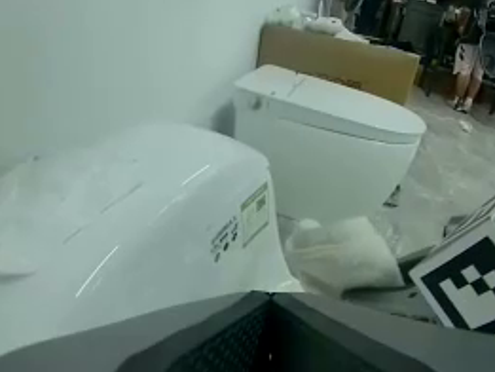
Tell me the width of the cloth in the real world. I need it in centimeters. Number only.

9

From this vantage point, how far off is the toilet? I need it in centimeters. Number only.

15

